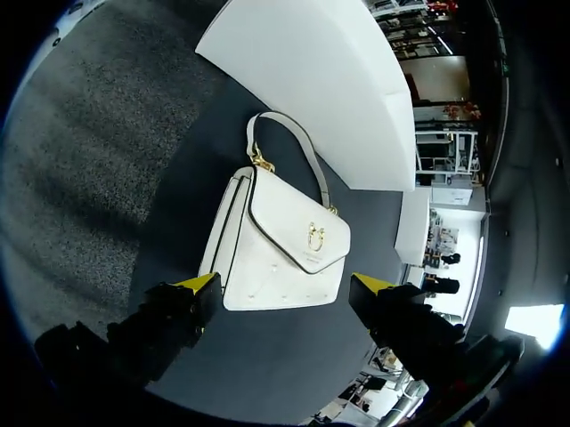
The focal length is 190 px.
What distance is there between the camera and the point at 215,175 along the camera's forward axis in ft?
0.636

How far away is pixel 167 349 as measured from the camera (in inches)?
1.78

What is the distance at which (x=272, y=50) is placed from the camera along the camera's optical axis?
0.431 feet

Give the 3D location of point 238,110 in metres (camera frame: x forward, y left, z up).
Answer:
(0.204, 0.057, 0.126)

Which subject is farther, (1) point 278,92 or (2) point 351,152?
(2) point 351,152

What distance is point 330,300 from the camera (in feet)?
0.855

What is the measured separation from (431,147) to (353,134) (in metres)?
3.927

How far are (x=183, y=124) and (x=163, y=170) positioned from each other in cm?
5.2

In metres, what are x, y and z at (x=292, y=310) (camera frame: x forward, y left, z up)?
(0.296, -0.014, -0.171)

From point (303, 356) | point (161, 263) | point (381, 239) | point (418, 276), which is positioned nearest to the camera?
point (161, 263)

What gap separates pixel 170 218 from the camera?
16.3 cm

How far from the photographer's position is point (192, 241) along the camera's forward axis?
7.11 inches

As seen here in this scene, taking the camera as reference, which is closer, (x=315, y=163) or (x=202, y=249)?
(x=202, y=249)

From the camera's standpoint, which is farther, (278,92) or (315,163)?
(315,163)

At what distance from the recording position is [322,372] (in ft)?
1.387

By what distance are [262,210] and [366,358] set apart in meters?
1.222

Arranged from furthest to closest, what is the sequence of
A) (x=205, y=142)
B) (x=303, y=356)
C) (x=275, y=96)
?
(x=303, y=356) → (x=275, y=96) → (x=205, y=142)

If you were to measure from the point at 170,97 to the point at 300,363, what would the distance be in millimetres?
534

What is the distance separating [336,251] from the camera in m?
0.248

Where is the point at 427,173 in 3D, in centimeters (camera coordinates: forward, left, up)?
(324.3, -315.6, 87.1)

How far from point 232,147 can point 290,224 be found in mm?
112

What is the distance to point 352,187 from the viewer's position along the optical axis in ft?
1.240

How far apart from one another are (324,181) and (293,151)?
2.81 inches
